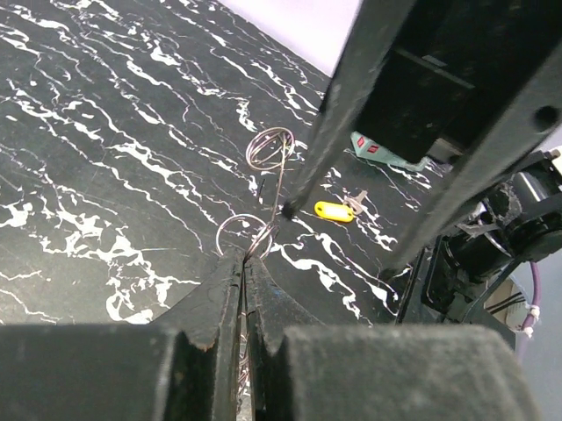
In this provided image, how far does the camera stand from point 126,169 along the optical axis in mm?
359

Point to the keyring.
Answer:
(270, 149)

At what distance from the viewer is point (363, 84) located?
15.1 centimetres

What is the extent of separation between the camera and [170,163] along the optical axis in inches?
15.28

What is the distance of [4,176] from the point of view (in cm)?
30.0

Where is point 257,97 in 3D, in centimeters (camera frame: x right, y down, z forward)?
(-3.3, -15.7, 53.1)

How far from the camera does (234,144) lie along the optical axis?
449mm

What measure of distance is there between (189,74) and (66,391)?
0.521 meters

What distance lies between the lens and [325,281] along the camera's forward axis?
37.9 centimetres

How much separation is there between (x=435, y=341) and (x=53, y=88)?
1.495 feet

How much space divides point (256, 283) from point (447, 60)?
0.379ft

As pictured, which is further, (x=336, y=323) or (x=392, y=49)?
(x=336, y=323)

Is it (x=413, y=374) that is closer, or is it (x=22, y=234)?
(x=413, y=374)

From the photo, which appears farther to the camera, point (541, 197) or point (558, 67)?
point (541, 197)

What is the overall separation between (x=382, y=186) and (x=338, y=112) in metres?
0.387

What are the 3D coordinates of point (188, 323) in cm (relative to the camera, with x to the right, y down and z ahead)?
(-1.9, 2.3, 7.7)

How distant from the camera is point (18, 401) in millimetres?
28

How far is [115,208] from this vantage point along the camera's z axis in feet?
1.076
